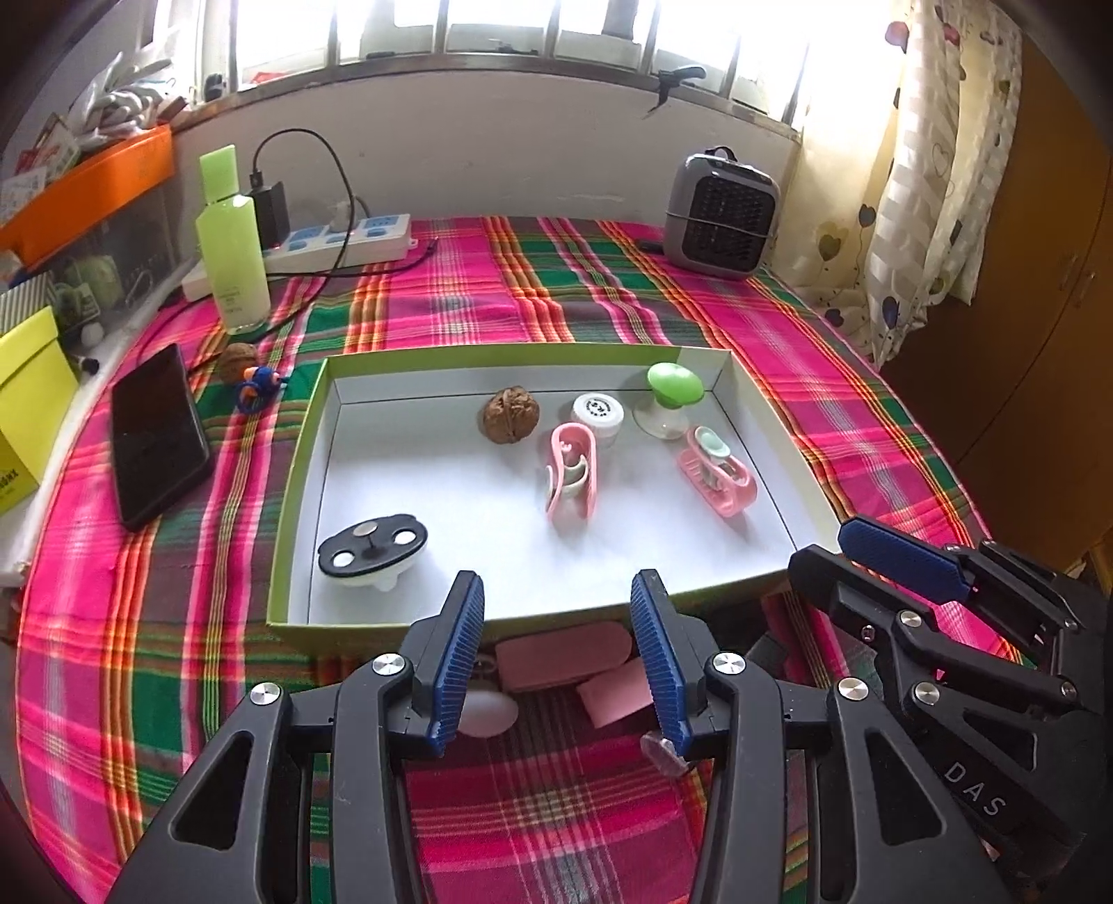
(1) Judging sizes from this photo as if everything were the same distance away, would you underestimate or overestimate the size of the pale lens relative to the white ball?
Solution: Underestimate
(2) Suppose someone mistakenly exchanged the positions of the pale lens and the walnut. Would the pale lens end up on the left or right of the walnut from this camera's view?
Solution: Left
(3) After swapping the positions of the pale lens and the green bottle at (x=231, y=251) in an editor, which side of the pale lens is the green bottle at (x=231, y=251) on, left or right?
Solution: Right
(4) Sorting the green bottle at (x=231, y=251) and the pink loop clip by pixel x in ascending order, which comes first, the pink loop clip or the green bottle at (x=231, y=251)?
Solution: The green bottle
(5) To stretch a string straight from the camera to one object, which needs the shorter string, the pink loop clip or the white ball?
Solution: The white ball
(6) Rotating the picture 90 degrees counterclockwise, which would sit farther right, the white ball or the white cap at (x=598, y=416)?
Solution: The white ball
